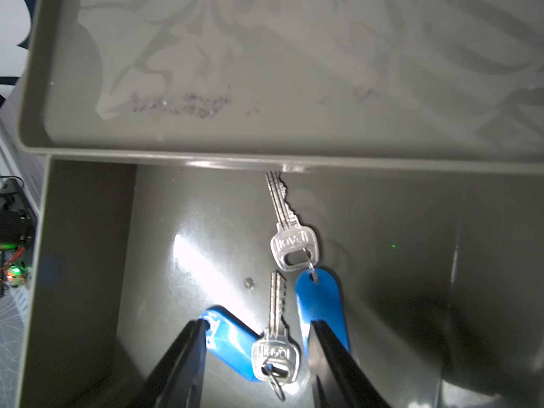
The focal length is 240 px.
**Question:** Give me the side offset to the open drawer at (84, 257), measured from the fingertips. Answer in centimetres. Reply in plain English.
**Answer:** The lateral offset of the open drawer at (84, 257) from the gripper fingertips is 10.4 centimetres left.

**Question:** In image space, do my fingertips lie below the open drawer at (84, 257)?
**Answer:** Yes.

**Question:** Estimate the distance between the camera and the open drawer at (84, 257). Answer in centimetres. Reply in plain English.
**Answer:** From the lens, the open drawer at (84, 257) is about 14.2 centimetres away.

